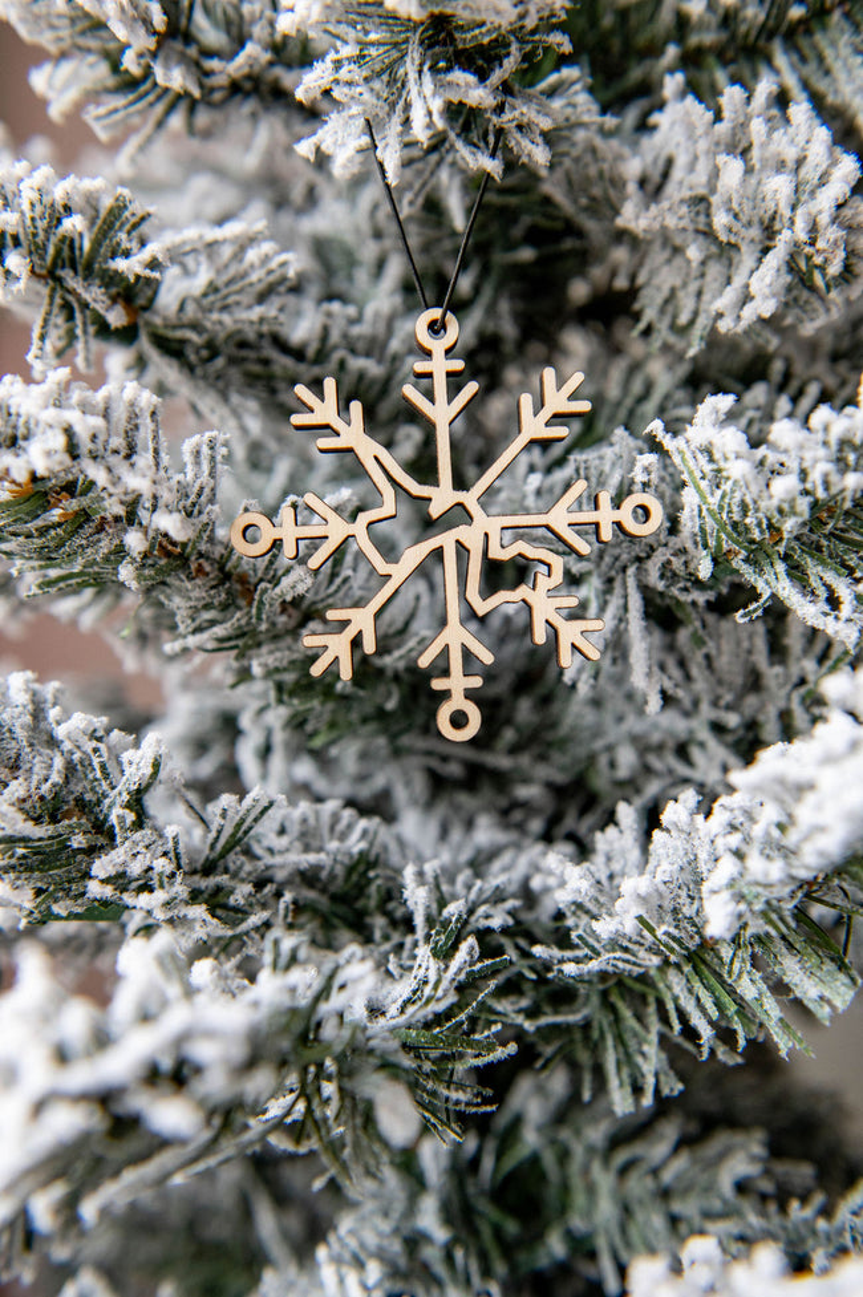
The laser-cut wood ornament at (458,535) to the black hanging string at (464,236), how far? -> 0.070 m
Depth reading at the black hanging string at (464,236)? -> 0.241 m
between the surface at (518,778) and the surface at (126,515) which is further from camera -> the surface at (518,778)
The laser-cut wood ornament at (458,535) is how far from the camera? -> 0.226 m
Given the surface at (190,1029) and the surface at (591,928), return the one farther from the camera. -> the surface at (591,928)
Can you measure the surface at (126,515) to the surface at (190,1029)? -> 0.096 m
